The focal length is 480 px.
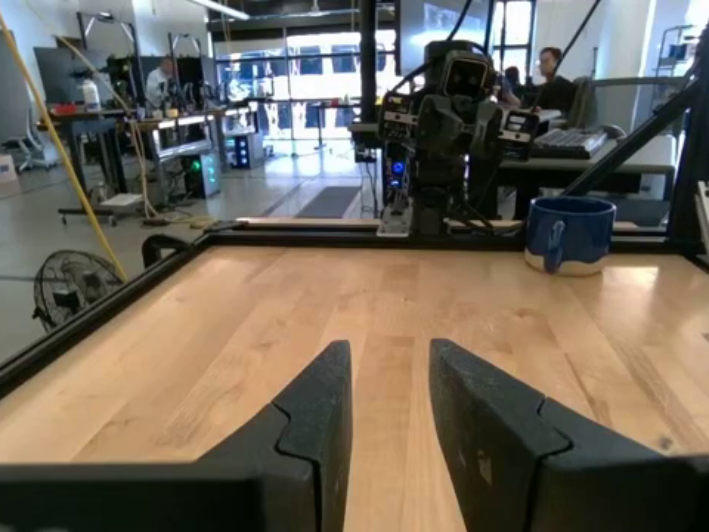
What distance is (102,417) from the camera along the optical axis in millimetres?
374

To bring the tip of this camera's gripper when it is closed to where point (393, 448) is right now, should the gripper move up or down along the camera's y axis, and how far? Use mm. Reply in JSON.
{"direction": "down", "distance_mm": 108}

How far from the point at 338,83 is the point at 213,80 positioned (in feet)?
3.90

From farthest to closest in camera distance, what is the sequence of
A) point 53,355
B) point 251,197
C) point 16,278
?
point 251,197 → point 16,278 → point 53,355

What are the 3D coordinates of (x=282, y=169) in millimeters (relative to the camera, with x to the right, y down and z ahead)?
(-743, -1000, 4948)

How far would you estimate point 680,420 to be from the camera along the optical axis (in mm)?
357

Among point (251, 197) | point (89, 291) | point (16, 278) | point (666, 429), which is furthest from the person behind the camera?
point (251, 197)

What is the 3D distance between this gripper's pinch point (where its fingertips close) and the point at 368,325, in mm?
408

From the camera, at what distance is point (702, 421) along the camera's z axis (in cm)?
35.5

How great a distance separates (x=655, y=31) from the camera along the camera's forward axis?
13.254 ft

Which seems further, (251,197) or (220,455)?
(251,197)

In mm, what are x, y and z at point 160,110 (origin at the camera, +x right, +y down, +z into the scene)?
(-1556, -1247, 3787)

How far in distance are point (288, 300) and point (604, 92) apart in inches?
76.84

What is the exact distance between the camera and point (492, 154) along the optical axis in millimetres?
549

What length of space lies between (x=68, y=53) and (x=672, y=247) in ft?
16.18

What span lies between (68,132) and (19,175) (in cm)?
240.4

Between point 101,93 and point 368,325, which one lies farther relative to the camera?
point 101,93

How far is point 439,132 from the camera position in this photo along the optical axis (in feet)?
1.79

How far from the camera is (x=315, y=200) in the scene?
3.64 metres

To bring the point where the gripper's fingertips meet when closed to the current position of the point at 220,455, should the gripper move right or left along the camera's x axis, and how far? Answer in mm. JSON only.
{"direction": "left", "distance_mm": 24}

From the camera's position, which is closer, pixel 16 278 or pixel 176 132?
pixel 16 278

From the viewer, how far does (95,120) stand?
3.64 metres

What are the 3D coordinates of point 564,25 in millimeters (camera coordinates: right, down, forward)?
(1643, -1874, 3767)

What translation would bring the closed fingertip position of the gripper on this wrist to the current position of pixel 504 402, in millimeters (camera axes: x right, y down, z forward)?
(16, 1, -35)

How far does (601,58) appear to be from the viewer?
4114 mm

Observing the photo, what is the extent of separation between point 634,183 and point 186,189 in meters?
3.69

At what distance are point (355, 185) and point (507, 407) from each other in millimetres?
4047
